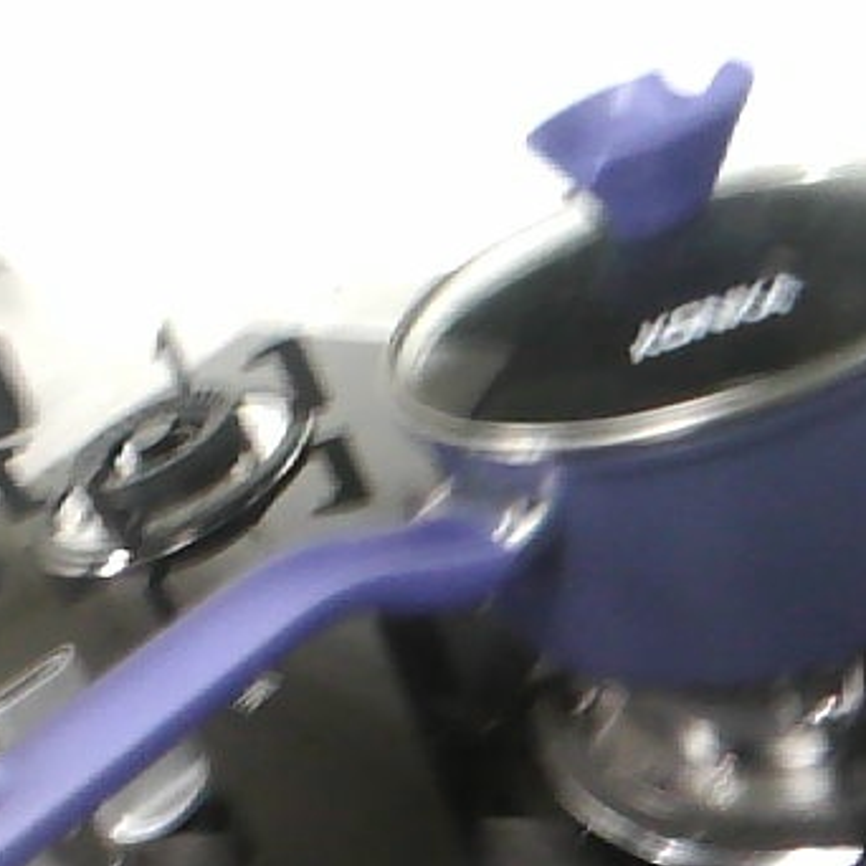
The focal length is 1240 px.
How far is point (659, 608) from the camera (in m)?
0.294
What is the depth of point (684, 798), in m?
0.377
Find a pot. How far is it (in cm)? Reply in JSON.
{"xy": [781, 484], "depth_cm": 26.6}
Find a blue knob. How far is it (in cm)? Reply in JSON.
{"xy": [646, 140], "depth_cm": 27.3}
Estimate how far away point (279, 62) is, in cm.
88.6
